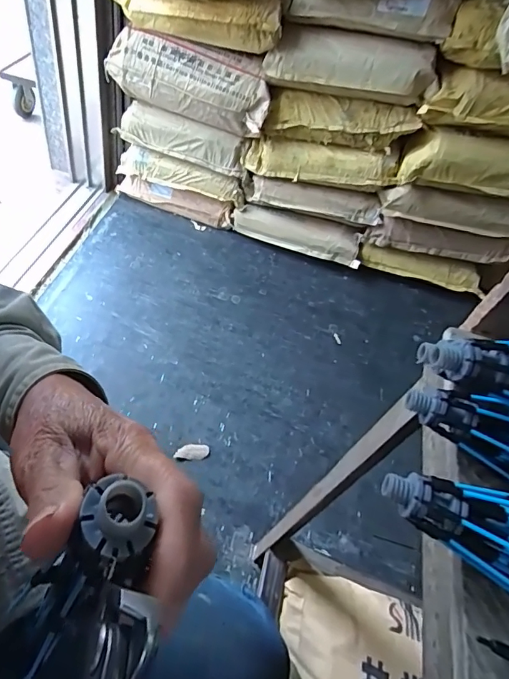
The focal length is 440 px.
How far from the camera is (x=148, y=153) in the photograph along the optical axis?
1.277 meters

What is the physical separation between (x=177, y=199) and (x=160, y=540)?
1389mm

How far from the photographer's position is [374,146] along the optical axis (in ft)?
3.938

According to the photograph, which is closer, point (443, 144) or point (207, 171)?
point (443, 144)

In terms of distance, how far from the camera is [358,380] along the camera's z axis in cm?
126.4

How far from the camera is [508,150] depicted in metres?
1.141

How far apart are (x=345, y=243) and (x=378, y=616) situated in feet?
3.112

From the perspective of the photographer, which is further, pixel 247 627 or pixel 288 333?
pixel 288 333

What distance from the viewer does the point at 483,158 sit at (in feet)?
3.805

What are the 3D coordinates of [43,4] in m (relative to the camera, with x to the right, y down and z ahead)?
(-0.572, -0.915, 1.016)

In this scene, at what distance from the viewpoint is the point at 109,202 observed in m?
1.396

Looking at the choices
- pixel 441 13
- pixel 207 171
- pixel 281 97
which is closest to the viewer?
pixel 441 13

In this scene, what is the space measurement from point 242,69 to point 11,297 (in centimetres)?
106.7

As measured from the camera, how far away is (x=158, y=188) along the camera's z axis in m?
1.382

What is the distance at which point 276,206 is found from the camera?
4.473 ft

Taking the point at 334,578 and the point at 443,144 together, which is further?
the point at 443,144

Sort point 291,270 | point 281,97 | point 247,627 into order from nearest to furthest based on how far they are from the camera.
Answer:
point 247,627 < point 281,97 < point 291,270

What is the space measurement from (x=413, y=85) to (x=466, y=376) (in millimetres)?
1028

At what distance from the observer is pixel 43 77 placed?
118.0 centimetres

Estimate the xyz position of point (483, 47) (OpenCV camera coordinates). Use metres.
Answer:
(0.479, -0.635, 0.974)

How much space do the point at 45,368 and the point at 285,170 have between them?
118.5cm

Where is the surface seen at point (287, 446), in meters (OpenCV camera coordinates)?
(0.062, 0.241, 1.114)

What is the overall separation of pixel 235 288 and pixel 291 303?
173 millimetres
